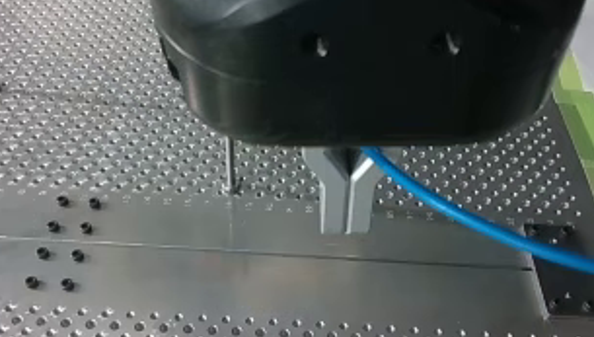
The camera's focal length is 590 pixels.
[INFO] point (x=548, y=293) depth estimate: 528 millimeters
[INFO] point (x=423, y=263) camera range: 548 millimeters
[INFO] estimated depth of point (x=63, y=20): 770 millimeters
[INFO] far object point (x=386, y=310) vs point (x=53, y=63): Point (x=53, y=63)
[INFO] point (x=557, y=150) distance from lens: 661 millimeters
